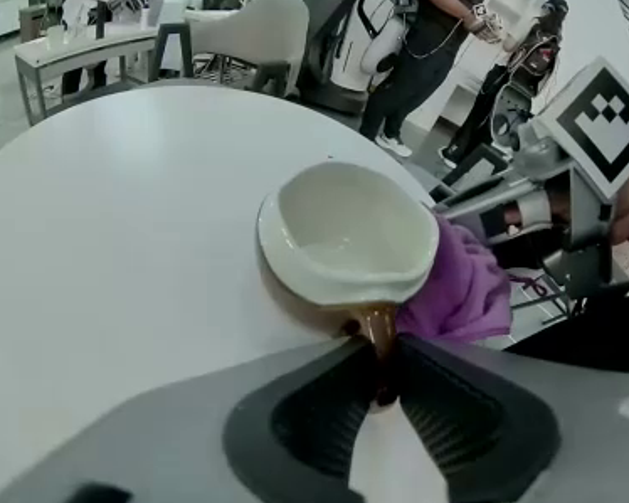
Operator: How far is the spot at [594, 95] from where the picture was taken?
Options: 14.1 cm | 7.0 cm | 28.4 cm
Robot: 7.0 cm
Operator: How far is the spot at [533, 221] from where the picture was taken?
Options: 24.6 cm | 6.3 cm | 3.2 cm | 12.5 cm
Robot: 12.5 cm
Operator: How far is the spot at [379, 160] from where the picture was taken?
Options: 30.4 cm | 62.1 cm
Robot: 30.4 cm
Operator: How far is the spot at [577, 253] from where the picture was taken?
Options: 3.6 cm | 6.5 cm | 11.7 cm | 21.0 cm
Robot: 11.7 cm
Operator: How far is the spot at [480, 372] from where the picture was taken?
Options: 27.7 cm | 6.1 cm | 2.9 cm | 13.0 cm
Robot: 6.1 cm
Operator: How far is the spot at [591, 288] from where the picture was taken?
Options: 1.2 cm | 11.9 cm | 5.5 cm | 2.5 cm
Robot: 11.9 cm
